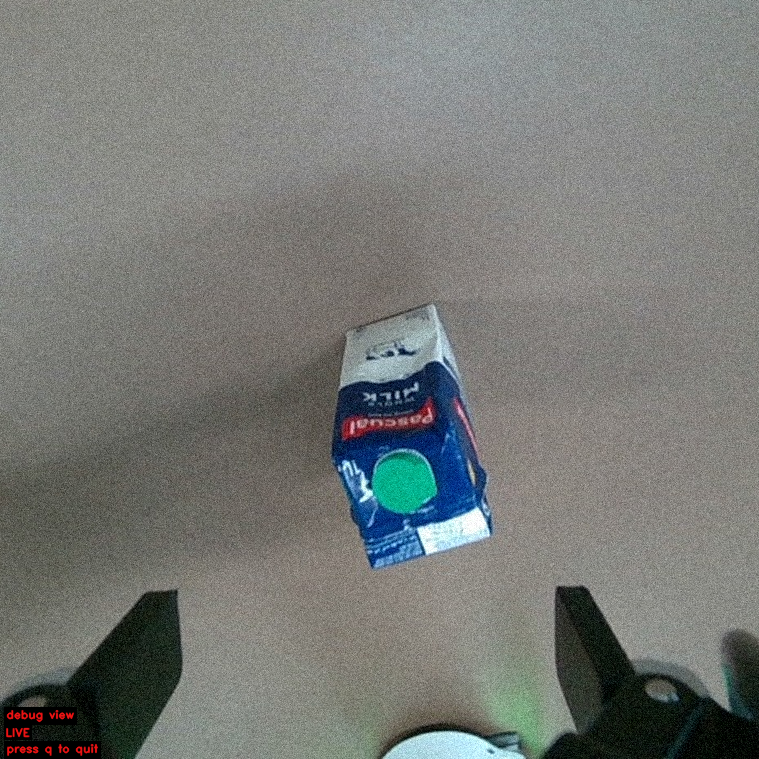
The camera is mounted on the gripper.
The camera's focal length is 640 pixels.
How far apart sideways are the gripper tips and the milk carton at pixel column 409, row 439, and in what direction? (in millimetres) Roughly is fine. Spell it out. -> right: thirteen millimetres
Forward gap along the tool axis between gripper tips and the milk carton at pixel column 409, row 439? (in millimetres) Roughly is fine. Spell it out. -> one hundred seventy-six millimetres
